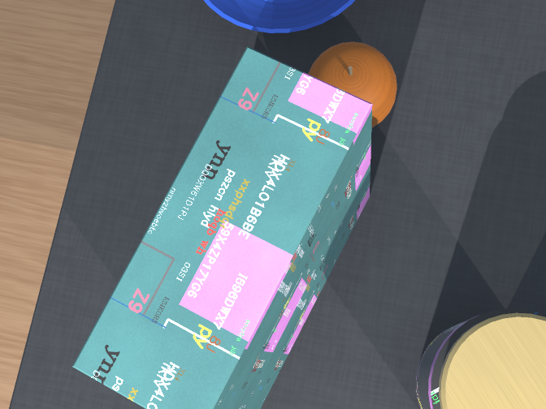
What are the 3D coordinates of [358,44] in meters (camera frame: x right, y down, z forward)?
(0.056, -0.105, 0.532)

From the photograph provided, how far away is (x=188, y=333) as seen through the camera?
0.347 meters

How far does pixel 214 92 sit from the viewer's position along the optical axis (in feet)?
1.919

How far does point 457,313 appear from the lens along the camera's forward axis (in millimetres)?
537

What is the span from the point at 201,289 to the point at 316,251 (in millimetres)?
90

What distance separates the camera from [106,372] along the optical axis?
34.8 cm

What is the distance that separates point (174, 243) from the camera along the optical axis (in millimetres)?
355

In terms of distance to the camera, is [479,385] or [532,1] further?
[532,1]

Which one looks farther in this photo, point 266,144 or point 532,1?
point 532,1

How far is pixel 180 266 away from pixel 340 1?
286 mm

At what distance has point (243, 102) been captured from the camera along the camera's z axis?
1.194ft

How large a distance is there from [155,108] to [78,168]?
0.231 ft

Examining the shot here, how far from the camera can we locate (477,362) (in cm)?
38.8

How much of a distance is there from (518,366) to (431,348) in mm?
97

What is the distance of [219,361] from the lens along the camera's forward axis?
34.3 centimetres

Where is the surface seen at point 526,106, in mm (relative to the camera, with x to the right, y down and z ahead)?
(173, -67, 558)

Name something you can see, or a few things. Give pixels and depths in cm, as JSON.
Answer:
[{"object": "box", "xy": [237, 244], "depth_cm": 35.2}]
